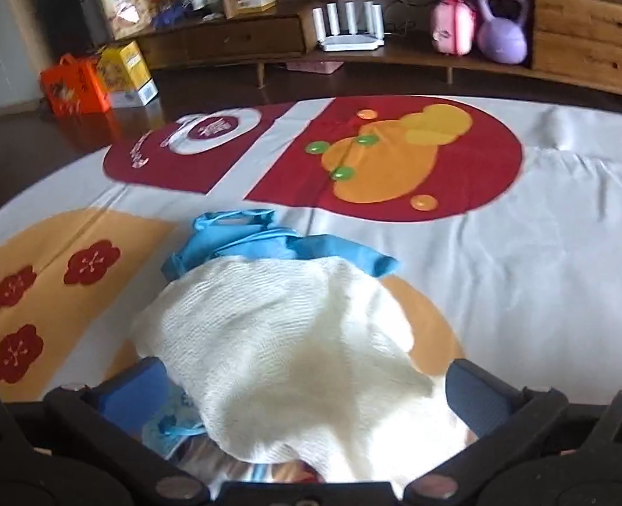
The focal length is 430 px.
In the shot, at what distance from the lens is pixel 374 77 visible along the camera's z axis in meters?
1.667

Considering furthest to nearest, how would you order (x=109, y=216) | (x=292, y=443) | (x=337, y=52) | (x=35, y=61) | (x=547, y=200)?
(x=35, y=61) → (x=337, y=52) → (x=109, y=216) → (x=547, y=200) → (x=292, y=443)

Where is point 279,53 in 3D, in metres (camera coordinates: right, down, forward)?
(-0.127, -0.812, 1.642)

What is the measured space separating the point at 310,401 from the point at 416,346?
0.327 feet

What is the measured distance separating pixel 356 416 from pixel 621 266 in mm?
228

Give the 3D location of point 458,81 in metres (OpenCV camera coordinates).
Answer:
(0.576, -0.673, 1.538)

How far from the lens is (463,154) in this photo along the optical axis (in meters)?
0.362

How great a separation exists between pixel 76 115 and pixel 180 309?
2.454m

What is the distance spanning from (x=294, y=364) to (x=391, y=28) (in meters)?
1.808

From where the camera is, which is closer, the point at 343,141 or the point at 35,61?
the point at 343,141

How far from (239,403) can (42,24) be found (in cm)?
276.3

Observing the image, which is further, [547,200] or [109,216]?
[109,216]

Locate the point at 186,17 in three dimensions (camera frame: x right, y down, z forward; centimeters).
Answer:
(-58.8, -111.3, 177.9)

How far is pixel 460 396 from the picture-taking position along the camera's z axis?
0.373 feet

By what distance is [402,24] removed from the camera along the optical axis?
5.342 feet

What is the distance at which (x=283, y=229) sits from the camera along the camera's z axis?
0.988 ft

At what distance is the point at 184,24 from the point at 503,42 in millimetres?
1328

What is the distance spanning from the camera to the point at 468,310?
245 millimetres

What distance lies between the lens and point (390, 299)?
0.191 metres

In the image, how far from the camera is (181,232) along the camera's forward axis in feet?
1.121

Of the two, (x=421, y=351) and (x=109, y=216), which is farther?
(x=109, y=216)

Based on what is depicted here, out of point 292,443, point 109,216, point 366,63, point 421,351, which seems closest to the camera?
point 292,443

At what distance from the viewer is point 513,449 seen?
0.209ft
